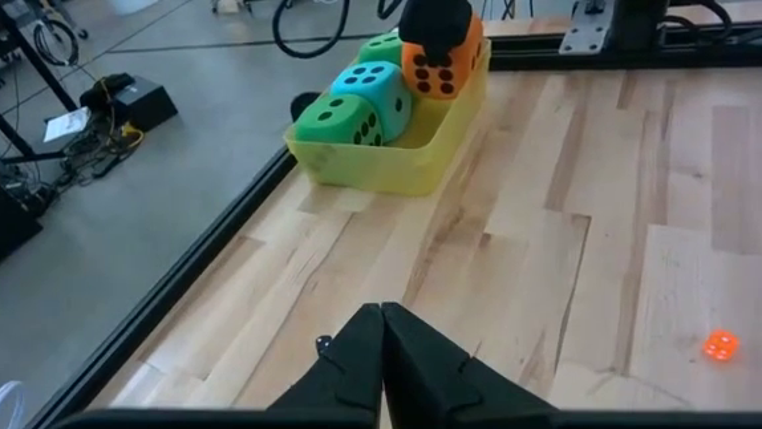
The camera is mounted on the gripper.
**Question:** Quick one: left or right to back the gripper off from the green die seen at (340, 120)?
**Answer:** right

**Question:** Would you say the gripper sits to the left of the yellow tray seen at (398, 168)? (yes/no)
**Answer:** yes

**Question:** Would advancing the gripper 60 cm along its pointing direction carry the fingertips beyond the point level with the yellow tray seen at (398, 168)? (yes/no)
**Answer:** yes

